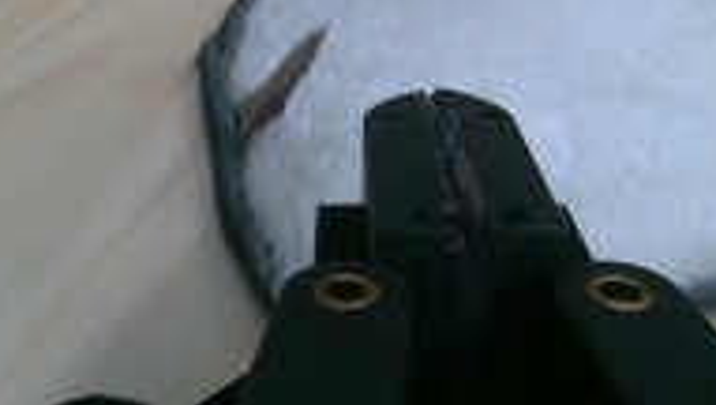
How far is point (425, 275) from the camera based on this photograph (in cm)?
8.1

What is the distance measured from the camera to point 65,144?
0.156 metres

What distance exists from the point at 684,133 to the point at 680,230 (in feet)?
0.062

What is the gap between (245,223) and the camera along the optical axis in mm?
149

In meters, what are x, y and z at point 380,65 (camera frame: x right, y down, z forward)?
(0.004, -0.027, 0.157)

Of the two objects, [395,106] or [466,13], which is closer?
[395,106]

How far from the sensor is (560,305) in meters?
0.073

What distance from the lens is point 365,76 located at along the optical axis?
15.5 cm

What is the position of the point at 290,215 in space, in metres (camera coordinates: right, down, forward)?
(-0.012, 0.002, 0.147)

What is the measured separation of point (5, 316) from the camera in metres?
0.143

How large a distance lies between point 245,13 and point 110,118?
0.034 metres

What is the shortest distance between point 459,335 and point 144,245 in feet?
0.273

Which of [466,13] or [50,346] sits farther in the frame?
[466,13]

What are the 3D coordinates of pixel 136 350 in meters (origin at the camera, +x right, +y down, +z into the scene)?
(-0.038, 0.025, 0.143)

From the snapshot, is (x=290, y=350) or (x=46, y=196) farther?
(x=46, y=196)

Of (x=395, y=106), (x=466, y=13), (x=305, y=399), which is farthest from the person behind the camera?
(x=466, y=13)

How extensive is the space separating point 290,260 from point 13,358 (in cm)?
4.9

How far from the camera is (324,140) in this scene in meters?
0.150

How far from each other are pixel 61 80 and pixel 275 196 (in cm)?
5.2

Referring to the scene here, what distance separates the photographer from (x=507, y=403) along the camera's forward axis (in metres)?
0.085

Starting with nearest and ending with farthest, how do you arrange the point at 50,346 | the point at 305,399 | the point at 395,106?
the point at 305,399, the point at 395,106, the point at 50,346

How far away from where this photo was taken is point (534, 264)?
0.080 metres

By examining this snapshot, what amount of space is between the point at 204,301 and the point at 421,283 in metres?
0.074
